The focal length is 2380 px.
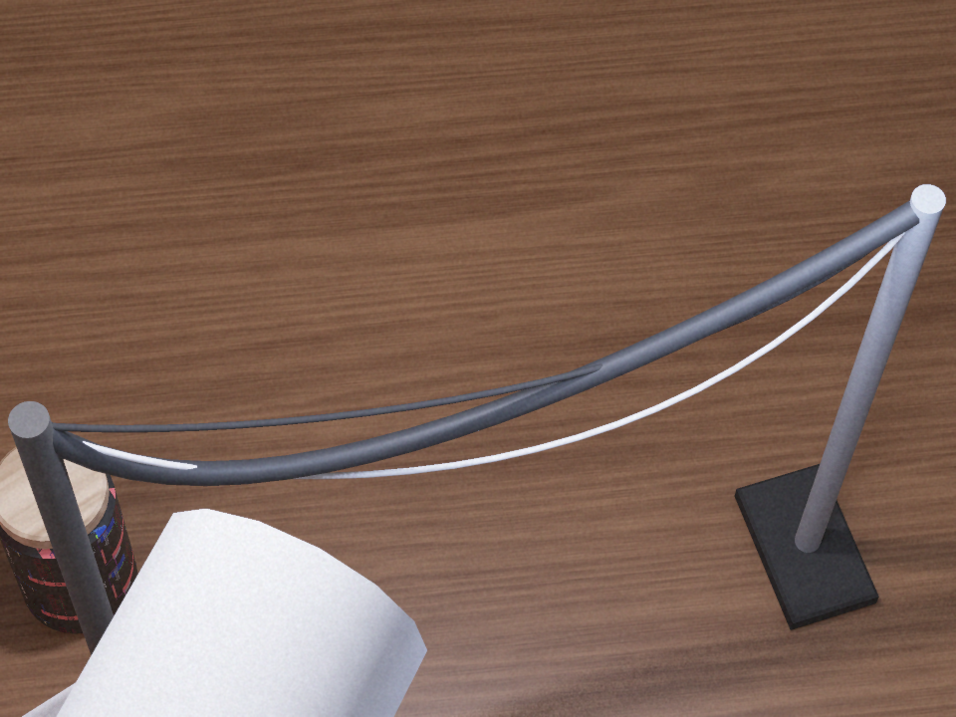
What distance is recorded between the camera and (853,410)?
126.1 cm

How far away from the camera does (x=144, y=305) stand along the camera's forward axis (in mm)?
1518

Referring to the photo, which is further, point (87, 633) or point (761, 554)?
point (761, 554)

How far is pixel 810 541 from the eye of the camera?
4.644 ft

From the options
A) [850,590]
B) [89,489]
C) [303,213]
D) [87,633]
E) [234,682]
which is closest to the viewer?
[234,682]

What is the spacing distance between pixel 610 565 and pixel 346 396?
198mm

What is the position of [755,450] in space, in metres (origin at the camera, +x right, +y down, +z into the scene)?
(0.172, 0.057, 1.478)

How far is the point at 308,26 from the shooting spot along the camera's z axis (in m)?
1.620

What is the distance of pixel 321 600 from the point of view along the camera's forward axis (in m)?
0.774

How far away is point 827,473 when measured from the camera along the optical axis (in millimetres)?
1334

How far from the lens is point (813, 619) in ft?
4.652

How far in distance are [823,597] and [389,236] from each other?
0.366 m

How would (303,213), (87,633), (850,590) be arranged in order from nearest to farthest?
1. (87,633)
2. (850,590)
3. (303,213)

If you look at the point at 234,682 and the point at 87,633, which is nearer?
the point at 234,682

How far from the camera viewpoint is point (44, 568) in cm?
132.0

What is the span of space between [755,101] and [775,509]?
30.6 centimetres

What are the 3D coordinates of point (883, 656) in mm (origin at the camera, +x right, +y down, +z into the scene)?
(241, 177, 1417)

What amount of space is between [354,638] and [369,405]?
0.715 m

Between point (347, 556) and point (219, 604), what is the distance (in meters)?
0.674

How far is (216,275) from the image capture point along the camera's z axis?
152.9 cm

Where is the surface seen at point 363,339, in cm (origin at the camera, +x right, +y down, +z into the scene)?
(-7.2, -1.2, 151.0)

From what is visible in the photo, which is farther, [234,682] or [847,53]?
[847,53]

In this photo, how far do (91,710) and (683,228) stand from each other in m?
0.854
